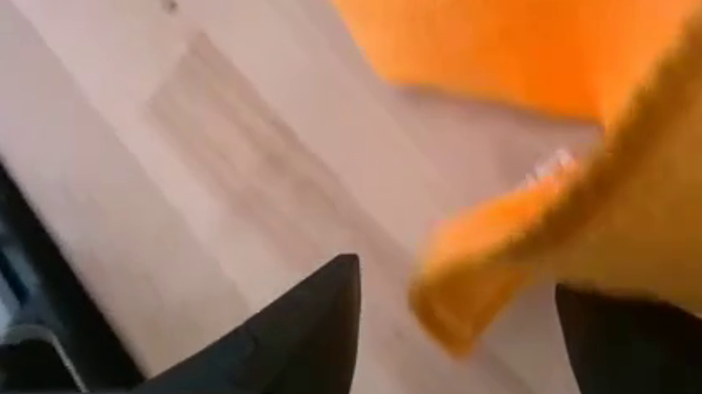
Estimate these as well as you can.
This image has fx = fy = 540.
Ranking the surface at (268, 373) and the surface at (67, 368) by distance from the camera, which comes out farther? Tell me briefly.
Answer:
I think the surface at (67, 368).
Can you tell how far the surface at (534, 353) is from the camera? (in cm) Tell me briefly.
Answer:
I'd estimate 12.9 centimetres.
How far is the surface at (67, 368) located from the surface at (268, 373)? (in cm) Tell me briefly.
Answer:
They're about 14.1 centimetres apart.
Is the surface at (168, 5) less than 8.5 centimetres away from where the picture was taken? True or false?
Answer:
False
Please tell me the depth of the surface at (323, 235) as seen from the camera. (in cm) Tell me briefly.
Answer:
Roughly 15.7 centimetres.
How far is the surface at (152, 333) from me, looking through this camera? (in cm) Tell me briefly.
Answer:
Around 18.4 centimetres.
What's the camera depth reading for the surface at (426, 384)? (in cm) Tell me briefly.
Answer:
I'd estimate 14.1 centimetres.
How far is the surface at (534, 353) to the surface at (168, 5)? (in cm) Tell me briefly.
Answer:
15.8 centimetres
